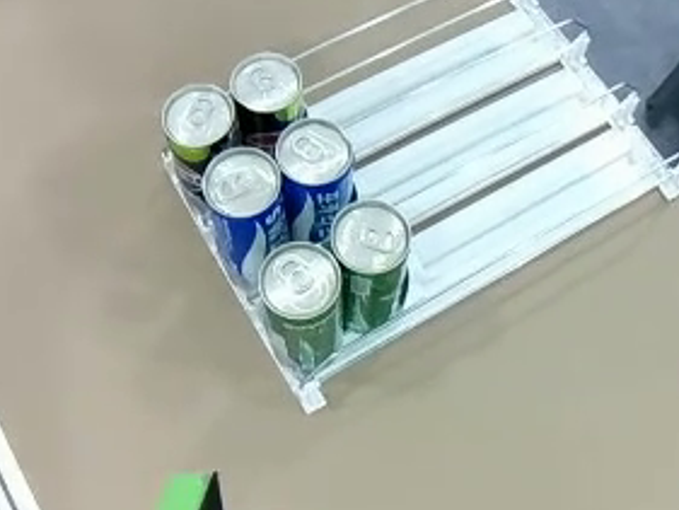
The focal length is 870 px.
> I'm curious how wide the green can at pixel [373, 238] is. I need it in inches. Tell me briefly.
About 1.7 in across.
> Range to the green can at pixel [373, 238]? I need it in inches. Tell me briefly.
Looks like 21.7 in.
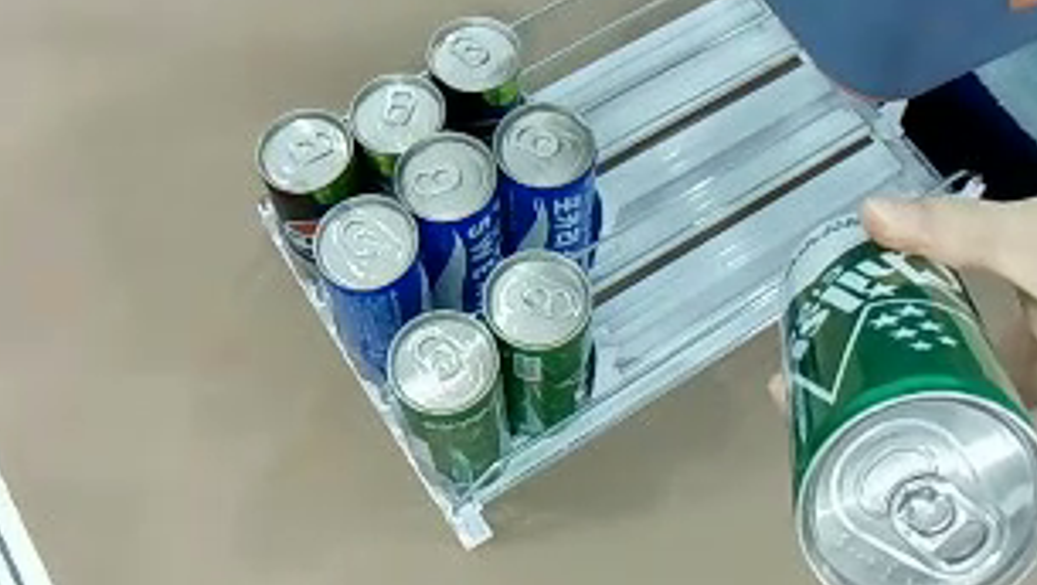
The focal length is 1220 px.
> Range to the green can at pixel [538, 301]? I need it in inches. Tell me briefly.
Looks like 22.6 in.
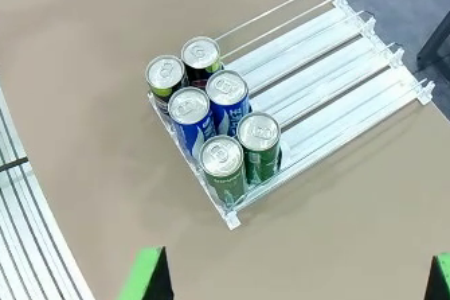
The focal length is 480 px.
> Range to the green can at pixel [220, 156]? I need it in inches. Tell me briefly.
Looks like 21.9 in.
